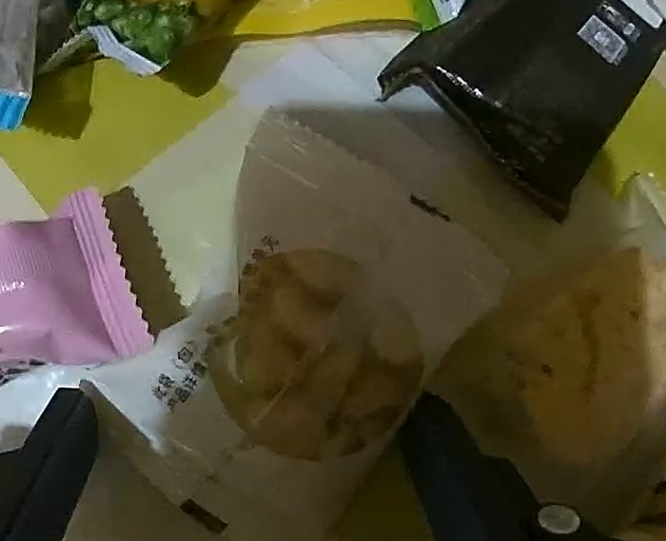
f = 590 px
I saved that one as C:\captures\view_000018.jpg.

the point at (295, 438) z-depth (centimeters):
10.9
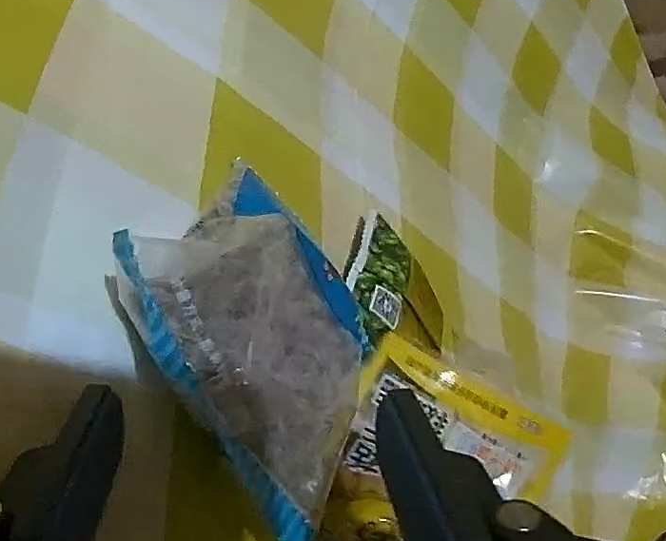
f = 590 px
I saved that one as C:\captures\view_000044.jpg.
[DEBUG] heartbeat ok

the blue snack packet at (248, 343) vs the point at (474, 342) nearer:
blue snack packet at (248, 343)
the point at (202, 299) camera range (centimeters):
13.3
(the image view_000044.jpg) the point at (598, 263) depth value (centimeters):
44.9
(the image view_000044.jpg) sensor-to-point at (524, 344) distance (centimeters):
36.3
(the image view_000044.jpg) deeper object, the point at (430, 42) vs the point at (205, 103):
point at (430, 42)
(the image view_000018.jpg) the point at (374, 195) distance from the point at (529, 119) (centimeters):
5.1
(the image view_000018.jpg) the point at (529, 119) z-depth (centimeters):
13.9
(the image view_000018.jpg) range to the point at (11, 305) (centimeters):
10.3
